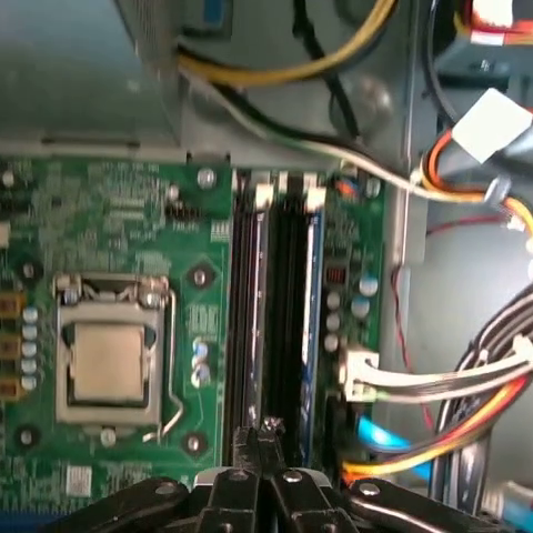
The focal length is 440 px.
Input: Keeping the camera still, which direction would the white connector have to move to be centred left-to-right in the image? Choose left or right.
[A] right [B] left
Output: [B]
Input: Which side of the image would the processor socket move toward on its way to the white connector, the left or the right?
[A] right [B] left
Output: [A]
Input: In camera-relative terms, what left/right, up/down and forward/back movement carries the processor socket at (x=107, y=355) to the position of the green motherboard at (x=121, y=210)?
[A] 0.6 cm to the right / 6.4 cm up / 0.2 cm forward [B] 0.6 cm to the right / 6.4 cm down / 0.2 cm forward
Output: [A]
